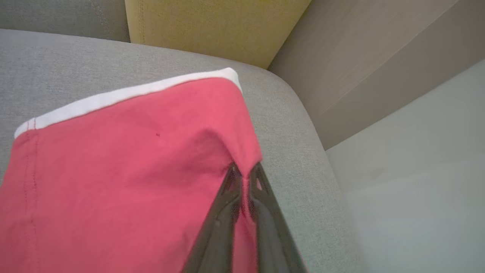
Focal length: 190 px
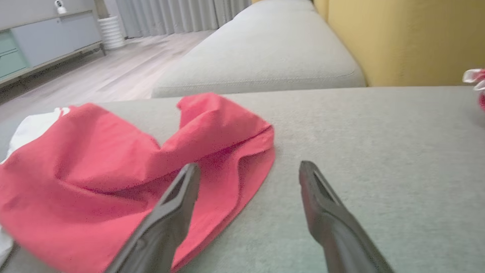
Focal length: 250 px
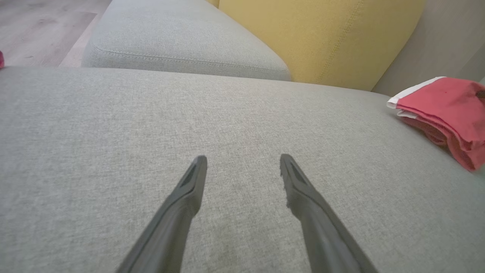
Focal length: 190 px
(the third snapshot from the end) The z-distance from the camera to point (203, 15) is 29.3 cm.
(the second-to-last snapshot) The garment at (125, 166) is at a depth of 19.8 cm.
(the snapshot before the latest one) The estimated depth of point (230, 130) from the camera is 21.6 cm.
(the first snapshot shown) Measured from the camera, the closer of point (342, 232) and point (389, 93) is point (342, 232).
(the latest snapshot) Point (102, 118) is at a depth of 15.9 cm.
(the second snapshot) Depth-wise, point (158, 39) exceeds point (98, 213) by 335.2 cm.
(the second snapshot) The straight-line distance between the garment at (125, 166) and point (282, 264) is 14.0 cm.
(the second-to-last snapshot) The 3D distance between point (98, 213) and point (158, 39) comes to 379.3 cm.
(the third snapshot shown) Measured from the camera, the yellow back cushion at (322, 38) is 52.8 cm away.
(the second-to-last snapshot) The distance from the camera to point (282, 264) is 15.4 cm.
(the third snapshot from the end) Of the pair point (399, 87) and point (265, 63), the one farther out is point (265, 63).
